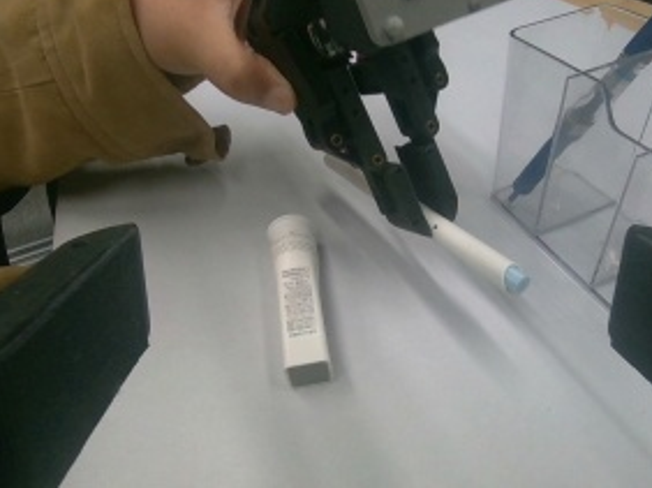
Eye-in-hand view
depth at the blue pen: 22.0 cm
distance camera to the small white tube at <292, 232>: 26.2 cm
the small white tube at <292, 232> grasp width: 1.8 cm
